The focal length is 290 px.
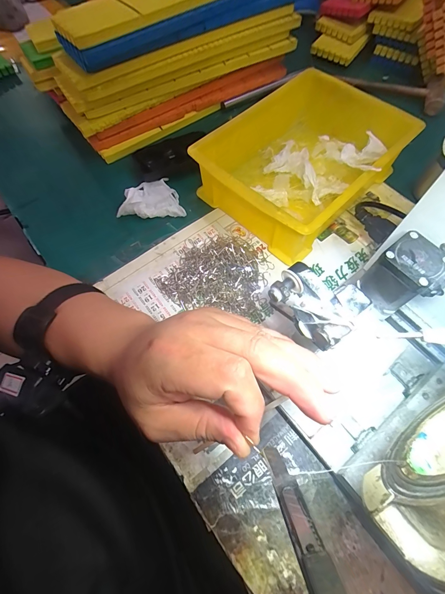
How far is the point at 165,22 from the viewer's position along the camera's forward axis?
0.352m

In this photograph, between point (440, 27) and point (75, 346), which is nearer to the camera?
point (75, 346)

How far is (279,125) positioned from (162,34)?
183 millimetres

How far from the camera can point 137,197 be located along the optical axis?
36.1 centimetres

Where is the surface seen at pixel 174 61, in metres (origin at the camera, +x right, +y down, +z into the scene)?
(-0.065, -0.319, 0.390)

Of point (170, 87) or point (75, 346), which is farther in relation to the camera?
point (170, 87)

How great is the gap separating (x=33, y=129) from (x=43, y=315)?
0.390 m

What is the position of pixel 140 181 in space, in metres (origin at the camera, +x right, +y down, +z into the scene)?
(-0.111, -0.156, 0.391)

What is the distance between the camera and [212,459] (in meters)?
0.263

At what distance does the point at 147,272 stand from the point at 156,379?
215mm

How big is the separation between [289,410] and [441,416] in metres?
0.119

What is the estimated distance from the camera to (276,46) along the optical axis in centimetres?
45.1

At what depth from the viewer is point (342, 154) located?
36.8 cm

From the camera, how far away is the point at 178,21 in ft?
1.179

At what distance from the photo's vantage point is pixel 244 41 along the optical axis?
423mm

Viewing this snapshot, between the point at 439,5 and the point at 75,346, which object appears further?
the point at 439,5

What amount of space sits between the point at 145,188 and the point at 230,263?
168mm

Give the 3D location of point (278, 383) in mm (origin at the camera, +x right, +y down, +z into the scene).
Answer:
(29, 45, 149)

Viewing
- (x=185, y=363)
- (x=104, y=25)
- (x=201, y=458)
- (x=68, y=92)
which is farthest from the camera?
(x=68, y=92)

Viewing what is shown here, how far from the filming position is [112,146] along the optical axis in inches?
16.55

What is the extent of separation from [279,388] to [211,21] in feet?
1.561

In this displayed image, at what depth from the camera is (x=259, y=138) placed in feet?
1.283

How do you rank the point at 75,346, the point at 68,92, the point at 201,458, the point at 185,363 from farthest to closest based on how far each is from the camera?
the point at 68,92 > the point at 201,458 > the point at 75,346 > the point at 185,363
